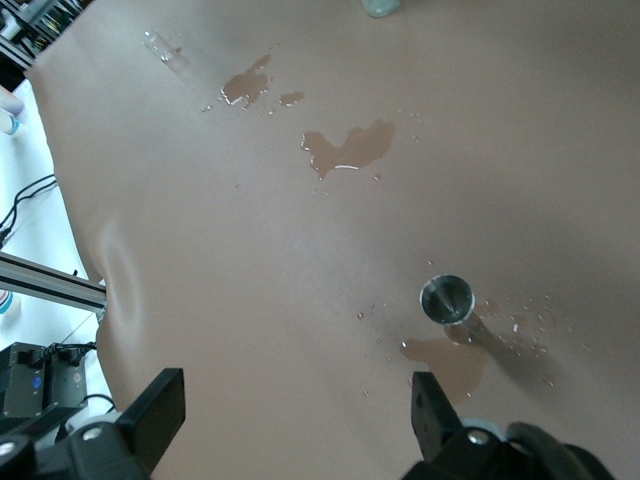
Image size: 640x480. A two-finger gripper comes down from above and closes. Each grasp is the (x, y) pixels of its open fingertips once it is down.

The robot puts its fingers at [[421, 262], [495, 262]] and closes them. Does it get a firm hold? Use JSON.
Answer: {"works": false, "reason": "misses"}

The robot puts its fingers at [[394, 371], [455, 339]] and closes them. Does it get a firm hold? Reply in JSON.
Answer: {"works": false, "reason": "finger_hits_object"}

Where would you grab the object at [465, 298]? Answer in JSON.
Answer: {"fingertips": [[420, 323], [482, 290]]}

